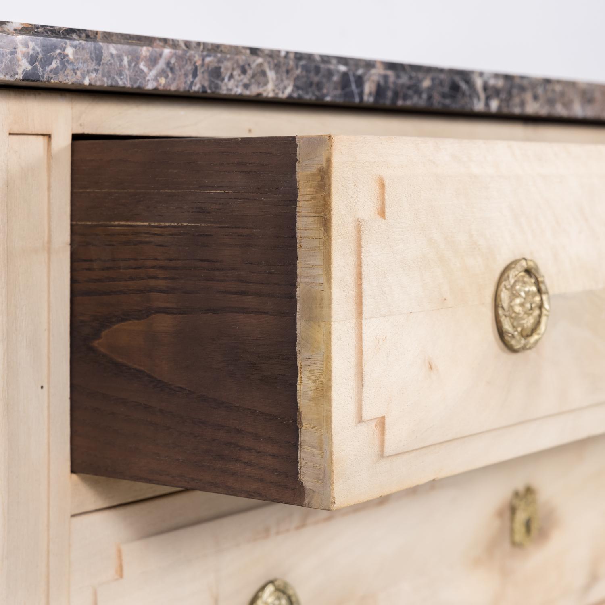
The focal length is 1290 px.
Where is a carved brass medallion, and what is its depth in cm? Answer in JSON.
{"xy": [521, 305], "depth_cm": 74.6}
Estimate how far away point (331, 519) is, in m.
0.85
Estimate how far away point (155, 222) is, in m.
0.69
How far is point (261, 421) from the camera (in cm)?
65.7
